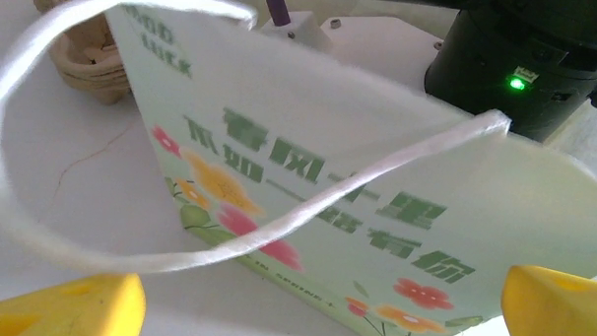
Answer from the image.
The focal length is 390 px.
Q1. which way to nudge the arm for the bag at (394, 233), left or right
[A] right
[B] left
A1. A

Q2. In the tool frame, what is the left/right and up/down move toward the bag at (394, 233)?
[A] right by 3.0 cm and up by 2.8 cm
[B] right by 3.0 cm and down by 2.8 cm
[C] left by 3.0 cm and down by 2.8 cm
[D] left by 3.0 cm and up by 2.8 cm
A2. B

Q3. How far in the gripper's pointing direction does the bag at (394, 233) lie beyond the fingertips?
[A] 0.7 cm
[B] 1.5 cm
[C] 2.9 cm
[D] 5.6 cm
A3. D

